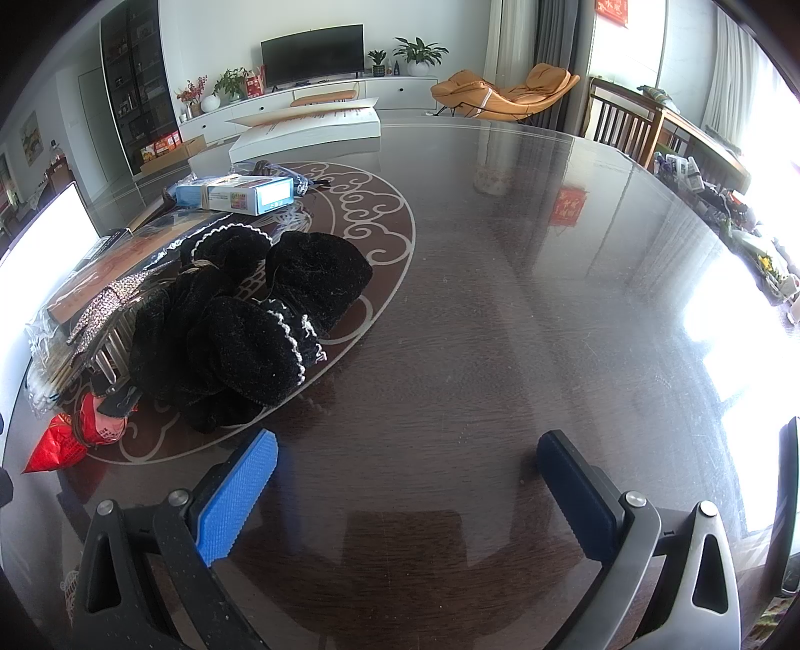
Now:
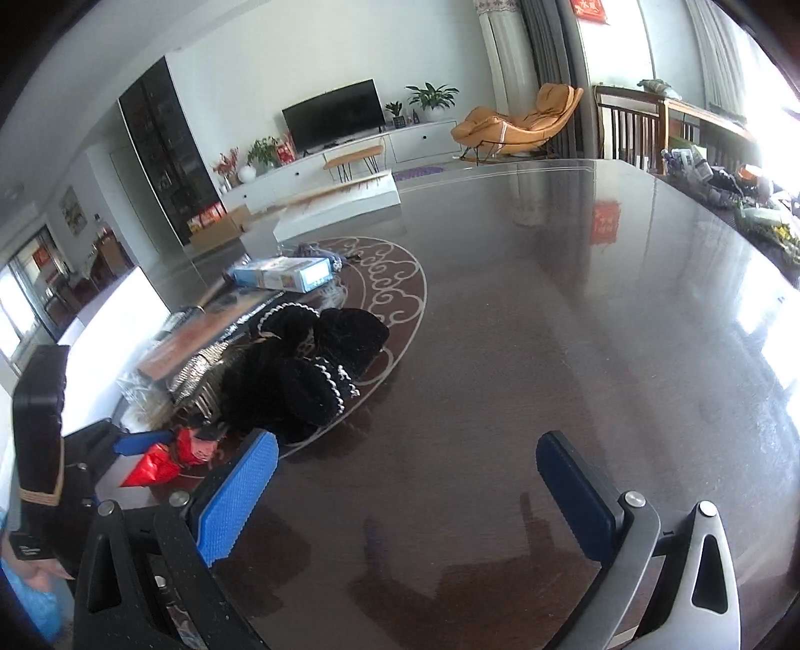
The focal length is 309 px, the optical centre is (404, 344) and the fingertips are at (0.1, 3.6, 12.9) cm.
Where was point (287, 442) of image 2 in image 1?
[224, 423]
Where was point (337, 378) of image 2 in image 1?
[300, 334]
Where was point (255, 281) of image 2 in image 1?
[199, 200]
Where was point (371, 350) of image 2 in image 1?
[348, 295]
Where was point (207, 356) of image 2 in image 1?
[118, 290]
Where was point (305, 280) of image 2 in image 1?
[260, 200]
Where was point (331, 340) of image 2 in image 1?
[294, 277]
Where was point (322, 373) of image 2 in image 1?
[279, 325]
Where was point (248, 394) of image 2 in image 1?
[168, 350]
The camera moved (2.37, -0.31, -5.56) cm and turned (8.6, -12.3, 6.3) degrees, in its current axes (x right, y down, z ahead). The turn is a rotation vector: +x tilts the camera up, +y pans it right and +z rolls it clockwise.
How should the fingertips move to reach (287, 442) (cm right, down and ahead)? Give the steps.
Same point in image 1: (224, 423)
Lens distortion: significant, but it mostly cancels in the depth
Corrected for the turn = (224, 423) rotated by (-8.6, 12.3, -6.3) degrees = (309, 480)
Parallax in y = 480 − 442 = 38 px
Pixels from centre = 480 − 344 = 136 px
Depth = (focal length × move down − pixels from centre × move ahead) / parallax = (309 × (-0.31) − 136 × (-5.56)) / 38 = (-95.79 − (-756.16)) / 38 = 660.37 / 38 = 17.4 cm
Right of the camera ≈ -7.2 cm
Down from the camera ≈ 6.0 cm
Offset = (right, down, depth) − fingertips = (-7.2, 6.0, 17.4) − (0.1, 3.6, 12.9) = (-7.3, 2.4, 4.5) cm
Between the fingers? no
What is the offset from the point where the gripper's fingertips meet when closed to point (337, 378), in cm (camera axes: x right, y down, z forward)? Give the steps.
Same point in image 1: (300, 334)
Lens distortion: small
Corrected for the turn = (300, 334) rotated by (-8.6, 12.3, -6.3) degrees = (371, 388)
Parallax in x = 371 − 337 = 34 px
Pixels from centre = 371 − 404 = -33 px
Depth = (focal length × move right − pixels from centre × move ahead) / parallax = (309 × 2.37 − (-33) × (-5.56)) / 34 = (732.33 − 183.48) / 34 = 548.85 / 34 = 16.1 cm
Right of the camera = (x − centre x) × depth / focal length = (337 − 404) × 16.1 / 309 = -3.5 cm
Down from the camera = (y − centre y) × depth / focal length = (378 − 344) × 16.1 / 309 = 1.8 cm
Offset = (right, down, depth) − fingertips = (-3.5, 1.8, 16.1) − (0.1, 3.6, 12.9) = (-3.6, -1.8, 3.2) cm
Between the fingers? no
